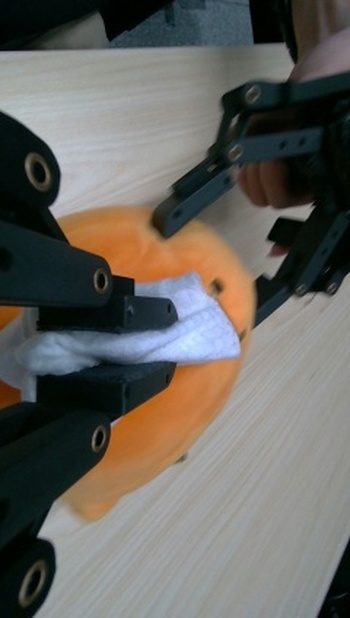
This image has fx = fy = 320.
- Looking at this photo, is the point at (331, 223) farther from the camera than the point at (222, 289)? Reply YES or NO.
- YES
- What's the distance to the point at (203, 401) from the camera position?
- roughly 0.126 metres
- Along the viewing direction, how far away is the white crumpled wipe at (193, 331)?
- roughly 0.109 metres
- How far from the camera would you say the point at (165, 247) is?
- roughly 0.118 metres
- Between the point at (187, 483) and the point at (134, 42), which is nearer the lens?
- the point at (187, 483)
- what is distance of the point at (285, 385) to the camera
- roughly 0.332 metres
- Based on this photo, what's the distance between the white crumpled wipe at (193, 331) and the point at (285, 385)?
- roughly 0.258 metres
